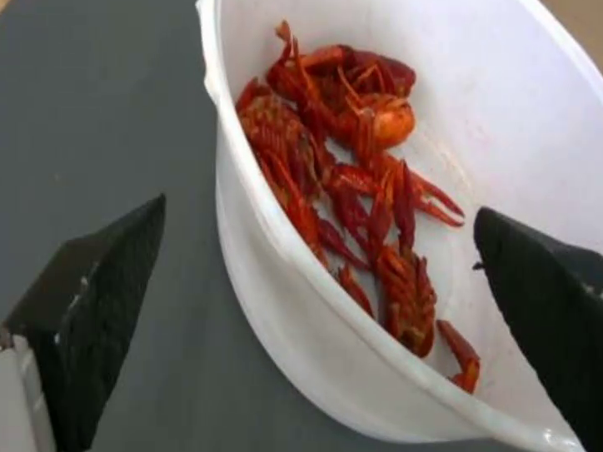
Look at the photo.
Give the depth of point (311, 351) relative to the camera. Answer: Approximately 6.1 inches.
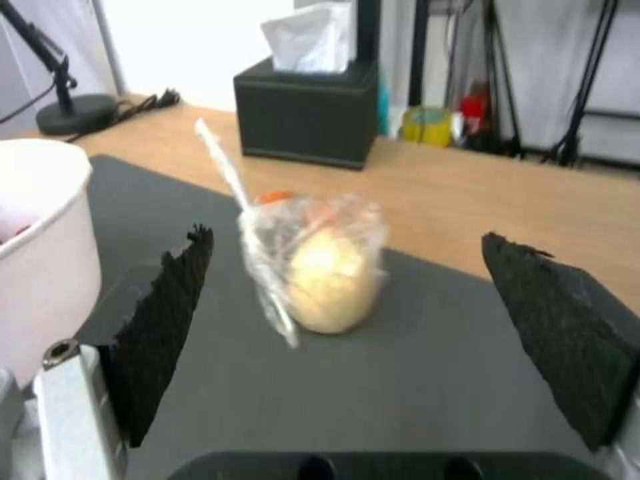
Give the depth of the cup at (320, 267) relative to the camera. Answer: Approximately 9.7 inches.
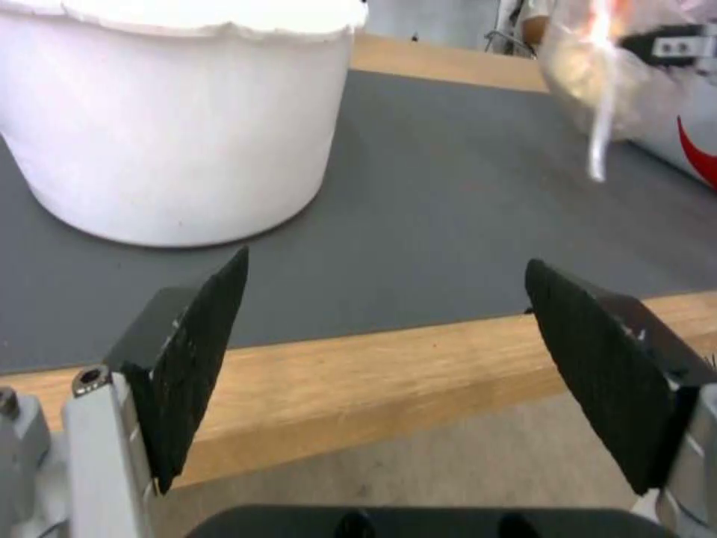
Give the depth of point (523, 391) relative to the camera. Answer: Approximately 7.5 inches.
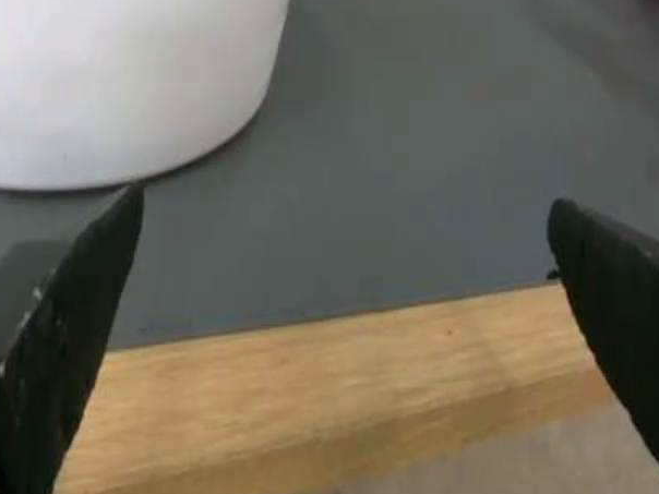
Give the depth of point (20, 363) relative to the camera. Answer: Approximately 3.1 inches.
